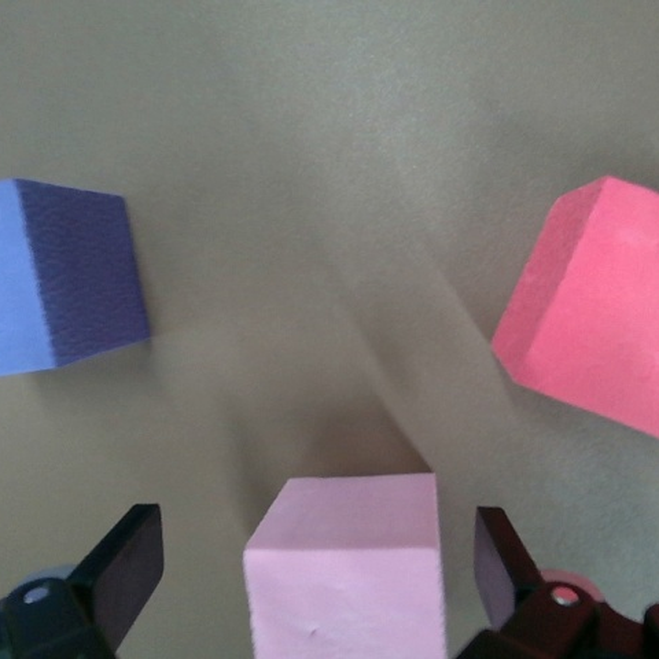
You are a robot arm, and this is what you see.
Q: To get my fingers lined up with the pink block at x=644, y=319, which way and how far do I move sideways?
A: 0.089 meters to the right
